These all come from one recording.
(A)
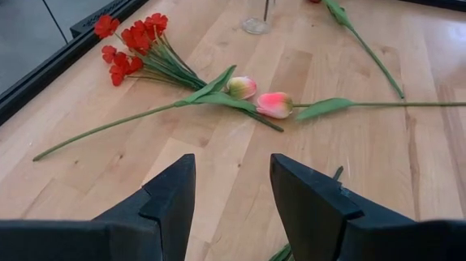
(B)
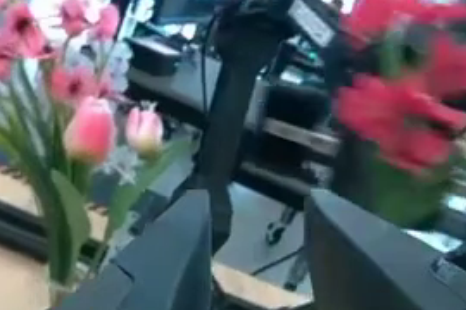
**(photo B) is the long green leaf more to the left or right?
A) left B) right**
A)

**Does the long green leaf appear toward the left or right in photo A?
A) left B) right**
B)

